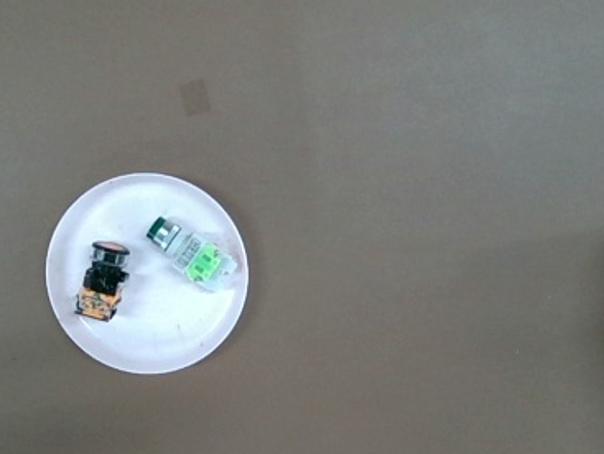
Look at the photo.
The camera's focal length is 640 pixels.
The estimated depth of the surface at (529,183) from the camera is 0.613 m.
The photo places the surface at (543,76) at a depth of 0.610 m.
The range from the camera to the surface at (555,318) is 0.620 m.
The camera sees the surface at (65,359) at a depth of 0.583 m.
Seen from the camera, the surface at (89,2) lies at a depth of 0.574 m.
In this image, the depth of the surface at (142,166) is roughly 0.583 m.
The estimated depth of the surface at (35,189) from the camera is 0.576 m.
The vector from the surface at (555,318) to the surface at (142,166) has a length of 0.412 m.
